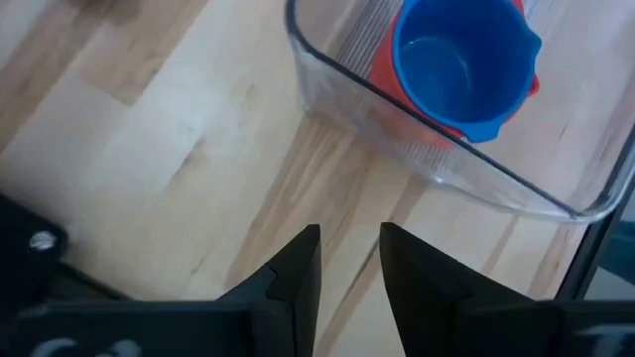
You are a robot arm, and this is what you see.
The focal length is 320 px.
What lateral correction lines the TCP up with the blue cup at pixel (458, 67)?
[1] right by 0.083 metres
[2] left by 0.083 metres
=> 1
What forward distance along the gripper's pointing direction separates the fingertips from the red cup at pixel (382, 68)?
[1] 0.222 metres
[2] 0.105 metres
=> 2
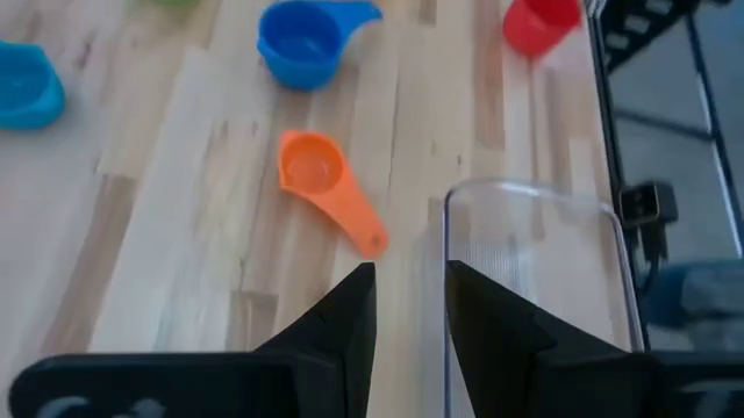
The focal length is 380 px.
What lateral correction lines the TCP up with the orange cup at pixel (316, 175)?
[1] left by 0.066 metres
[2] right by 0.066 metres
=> 1
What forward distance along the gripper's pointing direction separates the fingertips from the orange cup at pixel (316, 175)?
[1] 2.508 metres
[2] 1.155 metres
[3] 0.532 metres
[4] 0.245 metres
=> 4
